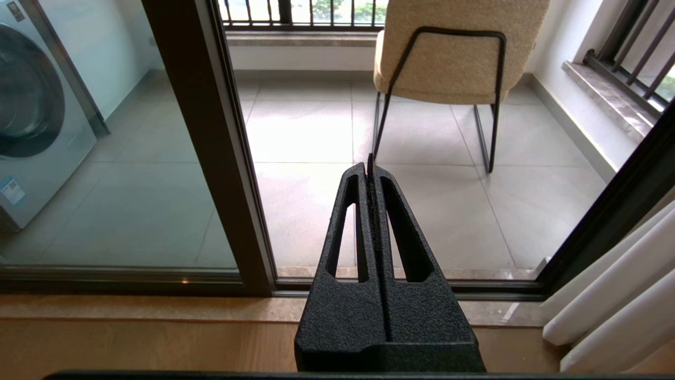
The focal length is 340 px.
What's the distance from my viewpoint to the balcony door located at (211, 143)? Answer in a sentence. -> By my estimate, the balcony door located at (211, 143) is 714 mm from the camera.
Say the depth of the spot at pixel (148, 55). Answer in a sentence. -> From the lens, the spot at pixel (148, 55) is about 627 mm away.
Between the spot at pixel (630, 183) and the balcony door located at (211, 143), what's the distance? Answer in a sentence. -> Going straight from the spot at pixel (630, 183) to the balcony door located at (211, 143) covers 936 mm.
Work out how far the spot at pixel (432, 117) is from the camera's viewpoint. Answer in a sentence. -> The camera sees the spot at pixel (432, 117) at a depth of 1993 mm.
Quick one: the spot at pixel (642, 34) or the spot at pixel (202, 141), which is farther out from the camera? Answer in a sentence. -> In terms of distance to the camera, between the spot at pixel (202, 141) and the spot at pixel (642, 34) the larger belongs to the spot at pixel (642, 34).
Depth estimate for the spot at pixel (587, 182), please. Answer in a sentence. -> The depth of the spot at pixel (587, 182) is 1600 mm.
